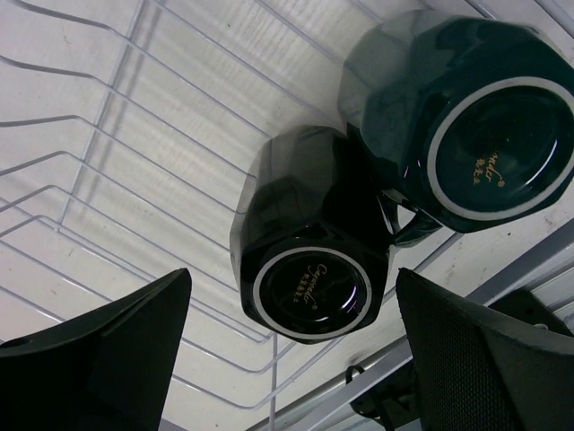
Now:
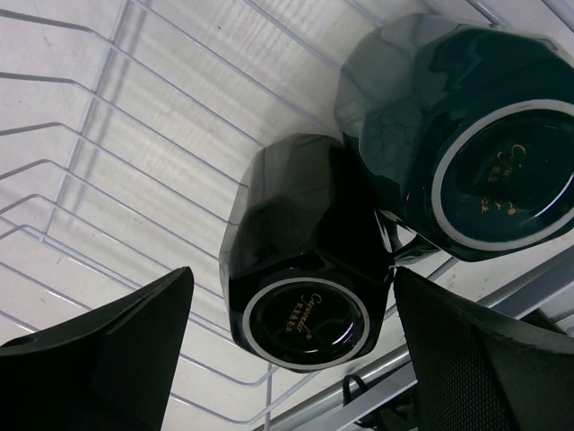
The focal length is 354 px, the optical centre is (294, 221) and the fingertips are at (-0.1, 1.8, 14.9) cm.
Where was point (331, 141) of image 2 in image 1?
[335, 132]
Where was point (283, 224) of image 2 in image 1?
[290, 201]
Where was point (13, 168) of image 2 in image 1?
[28, 159]
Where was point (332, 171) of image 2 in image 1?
[335, 157]
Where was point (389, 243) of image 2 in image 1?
[390, 224]
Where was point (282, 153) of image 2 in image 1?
[288, 143]
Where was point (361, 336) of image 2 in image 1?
[364, 304]
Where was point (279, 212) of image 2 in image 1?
[285, 191]
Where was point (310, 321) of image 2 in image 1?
[316, 291]
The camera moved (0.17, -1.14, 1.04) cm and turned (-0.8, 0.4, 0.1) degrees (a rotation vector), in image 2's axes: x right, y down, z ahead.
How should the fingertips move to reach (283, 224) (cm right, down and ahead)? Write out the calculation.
Match in image 1: (290, 201)
Lens distortion: small
Corrected for the turn = (290, 201) rotated by (0.8, -0.4, -0.1) degrees = (287, 196)
Parallax in y = 196 − 224 = -28 px
Pixels from centre = 196 − 221 = -25 px
Depth = (focal length × move down − pixels from centre × move ahead) ÷ parallax = (354 × (-1.14) − (-25) × 1.04) ÷ (-28) = (-403.56 − (-26)) ÷ (-28) = -377.56 ÷ (-28) = 13.5 cm
Right of the camera = (x − centre x) × depth ÷ focal length = (283 − 294) × 13.5 ÷ 354 = -0.4 cm
Down from the camera = (y − centre y) × depth ÷ focal length = (224 − 221) × 13.5 ÷ 354 = 0.1 cm
Offset = (right, down, depth) − fingertips = (-0.4, 0.1, 13.5) − (-0.1, 1.8, 14.9) = (-0.3, -1.7, -1.4) cm
Is that point where the fingertips would close? no
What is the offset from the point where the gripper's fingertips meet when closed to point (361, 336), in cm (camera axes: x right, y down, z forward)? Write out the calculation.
Match in image 1: (364, 304)
Lens distortion: small
Corrected for the turn = (364, 304) rotated by (0.8, -0.4, -0.1) degrees = (361, 299)
Parallax in y = 299 − 336 = -37 px
Pixels from centre = 299 − 221 = 78 px
Depth = (focal length × move down − pixels from centre × move ahead) ÷ parallax = (354 × (-1.14) − 78 × 1.04) ÷ (-37) = (-403.56 − 81.12) ÷ (-37) = -484.68 ÷ (-37) = 13.1 cm
Right of the camera = (x − centre x) × depth ÷ focal length = (361 − 294) × 13.1 ÷ 354 = 2.5 cm
Down from the camera = (y − centre y) × depth ÷ focal length = (336 − 221) × 13.1 ÷ 354 = 4.3 cm
Offset = (right, down, depth) − fingertips = (2.5, 4.3, 13.1) − (-0.1, 1.8, 14.9) = (2.6, 2.5, -1.8) cm
Is that point where the fingertips would close? maybe
